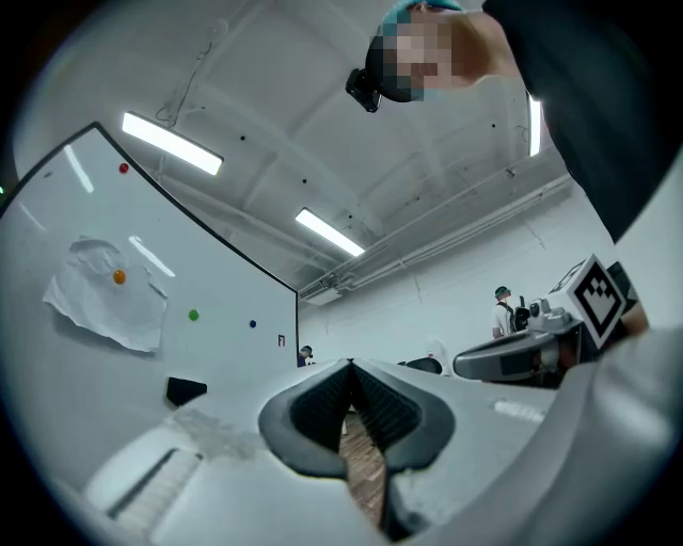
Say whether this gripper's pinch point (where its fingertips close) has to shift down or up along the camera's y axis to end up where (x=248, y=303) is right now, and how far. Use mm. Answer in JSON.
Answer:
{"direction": "down", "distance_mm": 47}

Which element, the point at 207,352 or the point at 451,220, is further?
the point at 451,220

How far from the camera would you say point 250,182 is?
2.014 meters

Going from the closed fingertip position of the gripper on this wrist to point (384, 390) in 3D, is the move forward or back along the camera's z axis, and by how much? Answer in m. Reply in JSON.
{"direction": "back", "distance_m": 0.041}

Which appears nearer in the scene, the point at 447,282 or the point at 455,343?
the point at 455,343

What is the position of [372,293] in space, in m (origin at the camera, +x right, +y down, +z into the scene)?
(0.609, 0.359, 3.740)

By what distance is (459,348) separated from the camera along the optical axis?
237.8 centimetres

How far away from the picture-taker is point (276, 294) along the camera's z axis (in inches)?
30.70

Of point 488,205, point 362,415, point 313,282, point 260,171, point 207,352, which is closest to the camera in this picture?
point 362,415

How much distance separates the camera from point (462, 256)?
2.817m

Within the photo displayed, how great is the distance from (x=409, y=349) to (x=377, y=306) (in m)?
1.148

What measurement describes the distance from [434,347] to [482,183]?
9.763ft

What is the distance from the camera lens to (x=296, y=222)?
2.775m

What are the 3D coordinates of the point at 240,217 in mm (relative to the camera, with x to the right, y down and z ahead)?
(-1848, -1074, 2403)

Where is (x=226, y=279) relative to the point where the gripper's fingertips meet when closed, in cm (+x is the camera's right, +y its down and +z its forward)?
(-44.7, -4.9, 39.9)

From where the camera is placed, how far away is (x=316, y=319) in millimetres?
4458

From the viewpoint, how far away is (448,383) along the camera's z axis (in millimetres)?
61

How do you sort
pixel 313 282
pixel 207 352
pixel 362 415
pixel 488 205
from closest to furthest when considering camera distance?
pixel 362 415 < pixel 207 352 < pixel 488 205 < pixel 313 282

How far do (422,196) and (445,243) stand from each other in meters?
0.994

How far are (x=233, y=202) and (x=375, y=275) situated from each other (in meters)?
3.046

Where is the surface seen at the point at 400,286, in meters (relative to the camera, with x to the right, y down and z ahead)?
(1.172, 0.170, 3.416)

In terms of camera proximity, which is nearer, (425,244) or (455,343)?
(455,343)

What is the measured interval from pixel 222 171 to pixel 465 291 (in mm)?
4499

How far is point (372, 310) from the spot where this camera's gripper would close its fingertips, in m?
3.600

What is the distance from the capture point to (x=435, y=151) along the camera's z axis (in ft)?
5.712

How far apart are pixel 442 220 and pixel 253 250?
12.608 ft

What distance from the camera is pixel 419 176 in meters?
2.115
